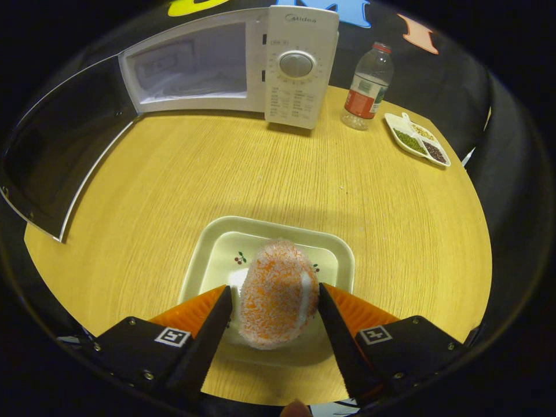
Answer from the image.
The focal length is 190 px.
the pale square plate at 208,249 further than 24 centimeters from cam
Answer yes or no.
No
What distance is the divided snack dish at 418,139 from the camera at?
28.1 centimeters
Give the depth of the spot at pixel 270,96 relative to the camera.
21.1 centimeters
